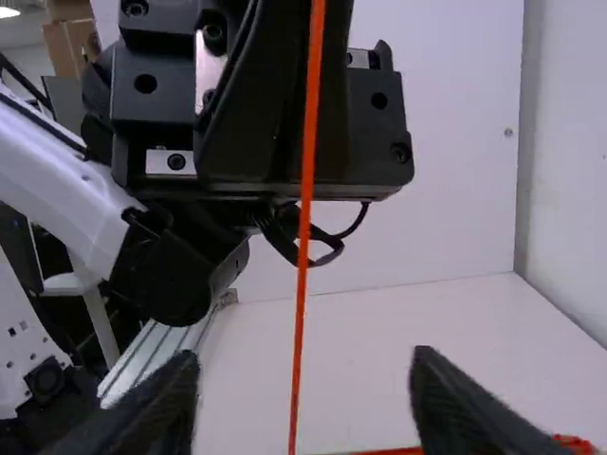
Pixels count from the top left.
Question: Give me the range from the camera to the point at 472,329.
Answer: 0.640 meters

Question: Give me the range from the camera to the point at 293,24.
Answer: 0.076 meters

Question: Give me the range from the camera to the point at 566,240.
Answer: 0.661 meters

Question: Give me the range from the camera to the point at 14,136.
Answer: 0.226 meters

